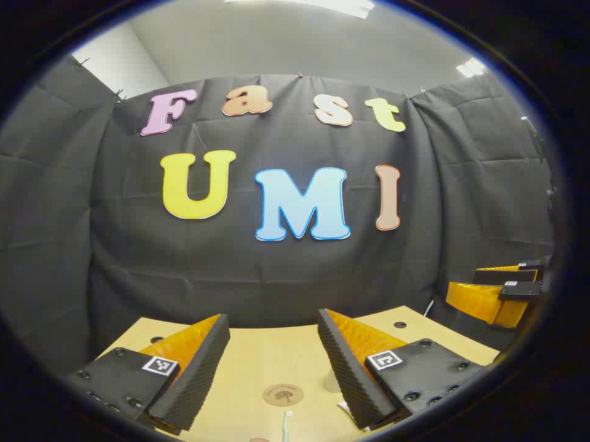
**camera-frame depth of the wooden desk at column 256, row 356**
About 20.1 inches.

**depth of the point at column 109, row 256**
About 27.8 inches.

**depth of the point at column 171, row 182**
About 31.1 inches.

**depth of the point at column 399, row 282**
About 36.3 inches.

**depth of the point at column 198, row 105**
About 31.8 inches.

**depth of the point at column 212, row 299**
About 31.6 inches.

